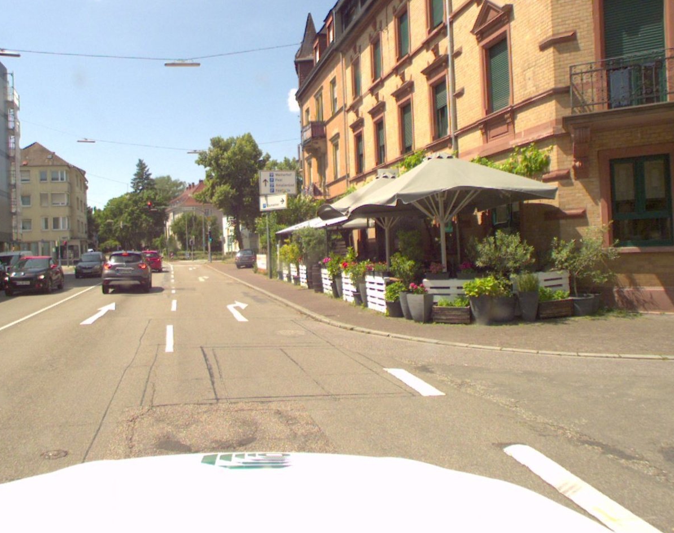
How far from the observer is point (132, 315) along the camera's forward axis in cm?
1280

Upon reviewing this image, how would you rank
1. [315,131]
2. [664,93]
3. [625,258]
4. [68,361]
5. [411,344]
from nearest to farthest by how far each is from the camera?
[68,361] → [411,344] → [664,93] → [625,258] → [315,131]

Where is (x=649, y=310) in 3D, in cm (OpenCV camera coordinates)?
(602, 83, 1228)

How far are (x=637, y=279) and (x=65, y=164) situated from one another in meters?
67.8

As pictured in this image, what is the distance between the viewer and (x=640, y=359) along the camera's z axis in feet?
27.4

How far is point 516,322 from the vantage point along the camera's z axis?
454 inches

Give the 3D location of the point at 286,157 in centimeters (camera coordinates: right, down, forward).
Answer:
(-654, -1291, 6553)

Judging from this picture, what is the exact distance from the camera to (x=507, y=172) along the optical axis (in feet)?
42.0

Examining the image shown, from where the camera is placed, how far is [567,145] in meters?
12.7

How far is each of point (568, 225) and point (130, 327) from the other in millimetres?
9476

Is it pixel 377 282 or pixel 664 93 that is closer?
pixel 664 93

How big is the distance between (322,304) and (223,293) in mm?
5357

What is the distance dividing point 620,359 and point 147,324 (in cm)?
812

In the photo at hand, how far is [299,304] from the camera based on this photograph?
613 inches

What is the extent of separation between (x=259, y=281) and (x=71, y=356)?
18173mm

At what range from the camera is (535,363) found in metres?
7.95

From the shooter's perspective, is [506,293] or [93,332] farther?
[506,293]

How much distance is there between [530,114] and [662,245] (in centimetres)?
384

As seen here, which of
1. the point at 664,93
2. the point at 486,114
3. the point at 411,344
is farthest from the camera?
the point at 486,114

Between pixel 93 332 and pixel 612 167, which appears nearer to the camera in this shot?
pixel 93 332

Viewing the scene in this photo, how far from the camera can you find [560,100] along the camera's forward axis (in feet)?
41.8

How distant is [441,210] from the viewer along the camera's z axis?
44.6ft

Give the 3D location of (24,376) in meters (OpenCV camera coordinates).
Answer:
(-3.87, 1.35, 6.24)
